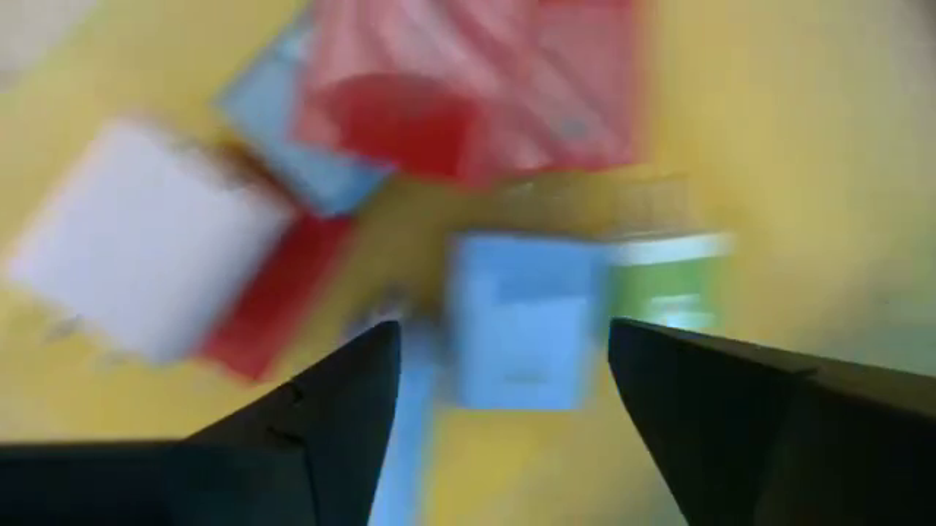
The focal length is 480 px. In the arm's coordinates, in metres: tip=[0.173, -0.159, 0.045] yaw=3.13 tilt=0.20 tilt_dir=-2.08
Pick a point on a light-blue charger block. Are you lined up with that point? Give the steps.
Light-blue charger block: pixel (528, 282)
Going straight down, the gripper lands at: (490, 304)
Error right in the image ~ 0.011 m
Error up in the image ~ 0.006 m
Image right, in the arm's axes = (cos(yaw), sin(yaw)) = (cos(3.13), sin(3.13)) = (-1.000, 0.012)
Image up, in the arm's axes = (-sin(yaw), cos(yaw)) = (-0.012, -1.000)
Move = error right * image right + error up * image up = 0.011 * (-1.000, 0.012) + 0.006 * (-0.012, -1.000) = (-0.011, -0.006) m
New position = tip + move = (0.173, -0.159) + (-0.011, -0.006) = (0.162, -0.165) m
Distance to move = sqrt((-0.011)**2 + (-0.006)**2) = 0.013 m
Lined up (within 0.02 m)? 0.013 < 0.02, so yes
